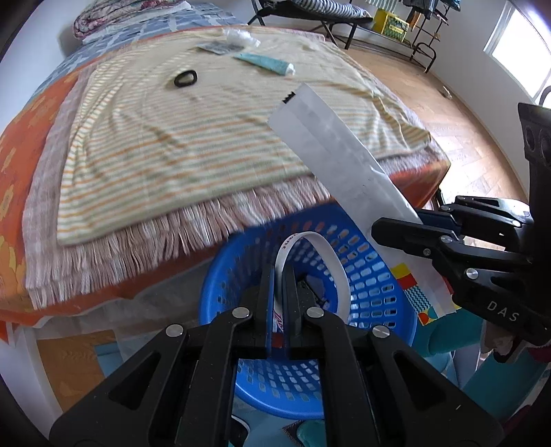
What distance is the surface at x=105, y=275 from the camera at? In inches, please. 5.1
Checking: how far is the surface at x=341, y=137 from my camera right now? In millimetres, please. 121
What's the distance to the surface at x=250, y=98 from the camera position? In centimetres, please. 22.9
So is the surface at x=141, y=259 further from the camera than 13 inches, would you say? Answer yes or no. No.
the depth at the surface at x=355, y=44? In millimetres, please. 1429
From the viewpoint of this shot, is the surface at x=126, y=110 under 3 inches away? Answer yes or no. No.
